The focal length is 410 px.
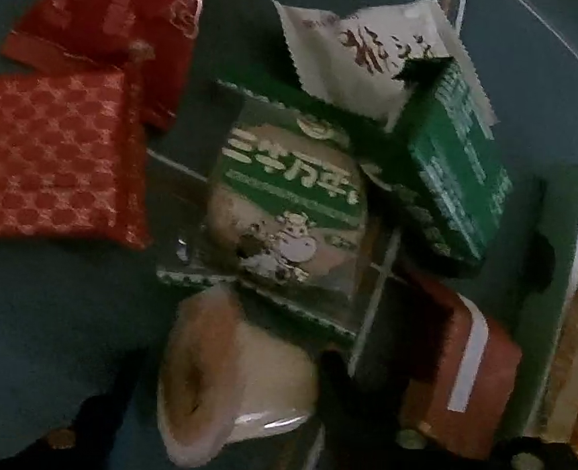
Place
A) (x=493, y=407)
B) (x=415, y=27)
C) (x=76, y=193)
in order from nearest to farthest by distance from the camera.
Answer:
(x=76, y=193)
(x=493, y=407)
(x=415, y=27)

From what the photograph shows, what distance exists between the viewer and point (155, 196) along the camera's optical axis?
0.123 meters

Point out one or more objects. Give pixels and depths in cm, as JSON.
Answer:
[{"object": "pale round pastry", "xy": [225, 393], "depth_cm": 8.9}]

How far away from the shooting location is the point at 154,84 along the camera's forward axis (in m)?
0.120

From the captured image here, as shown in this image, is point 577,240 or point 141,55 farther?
point 577,240

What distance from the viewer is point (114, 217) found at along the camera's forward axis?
0.353 feet

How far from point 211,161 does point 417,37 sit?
0.100 m

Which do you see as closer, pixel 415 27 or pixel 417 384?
pixel 417 384

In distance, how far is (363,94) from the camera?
0.448 feet

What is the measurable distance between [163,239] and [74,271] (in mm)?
29

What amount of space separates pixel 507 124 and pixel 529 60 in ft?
0.210

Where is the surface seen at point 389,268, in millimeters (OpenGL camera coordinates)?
(36, -12, -146)

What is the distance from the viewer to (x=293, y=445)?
125 millimetres

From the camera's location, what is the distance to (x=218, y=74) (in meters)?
0.137

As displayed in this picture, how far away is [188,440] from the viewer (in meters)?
0.090

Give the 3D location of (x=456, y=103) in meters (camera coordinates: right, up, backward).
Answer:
(0.050, 0.039, -0.112)

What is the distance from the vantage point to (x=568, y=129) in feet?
0.667

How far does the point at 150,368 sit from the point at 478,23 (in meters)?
0.230
